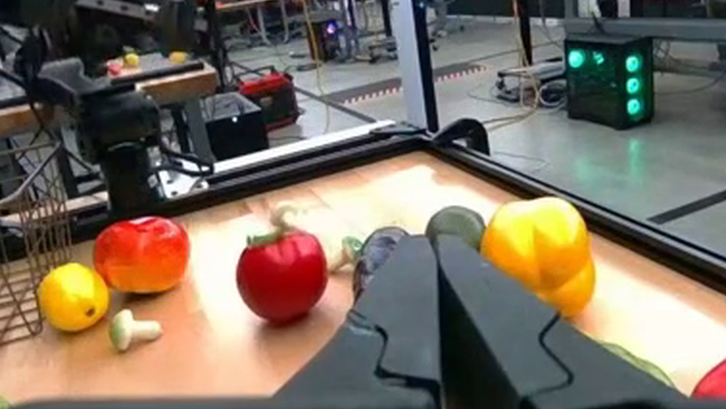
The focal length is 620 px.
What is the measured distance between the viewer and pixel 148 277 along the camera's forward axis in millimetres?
539

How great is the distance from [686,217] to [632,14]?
1.515 m

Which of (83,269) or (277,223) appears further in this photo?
(277,223)

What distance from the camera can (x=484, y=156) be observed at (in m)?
0.776

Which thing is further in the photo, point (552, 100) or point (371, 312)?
point (552, 100)

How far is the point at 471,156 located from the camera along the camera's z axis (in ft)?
2.545

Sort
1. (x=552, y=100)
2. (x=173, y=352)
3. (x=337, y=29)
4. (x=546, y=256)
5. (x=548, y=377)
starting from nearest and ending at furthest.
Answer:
(x=548, y=377) → (x=546, y=256) → (x=173, y=352) → (x=552, y=100) → (x=337, y=29)

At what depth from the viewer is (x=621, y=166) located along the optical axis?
2.975 m

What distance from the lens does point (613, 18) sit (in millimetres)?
3517

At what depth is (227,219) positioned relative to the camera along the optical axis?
727 millimetres

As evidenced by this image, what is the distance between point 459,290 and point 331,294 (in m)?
0.435

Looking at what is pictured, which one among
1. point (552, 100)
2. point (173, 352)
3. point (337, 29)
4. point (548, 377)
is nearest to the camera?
point (548, 377)

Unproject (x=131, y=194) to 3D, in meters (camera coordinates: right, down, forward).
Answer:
(-0.269, -0.012, 0.728)

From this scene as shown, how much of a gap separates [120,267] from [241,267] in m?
0.128

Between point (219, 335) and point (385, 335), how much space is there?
43.4 centimetres

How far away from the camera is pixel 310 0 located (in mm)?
5124

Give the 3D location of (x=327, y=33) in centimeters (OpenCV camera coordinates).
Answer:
(-30.1, -145.0, 523.2)

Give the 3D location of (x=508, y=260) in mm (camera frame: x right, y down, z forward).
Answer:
(96, 37, 419)

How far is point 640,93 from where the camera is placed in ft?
11.122

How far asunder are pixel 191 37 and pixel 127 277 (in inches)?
8.77

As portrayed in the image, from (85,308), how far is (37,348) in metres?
0.049

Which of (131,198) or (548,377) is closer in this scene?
(548,377)

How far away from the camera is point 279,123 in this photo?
3.794 m
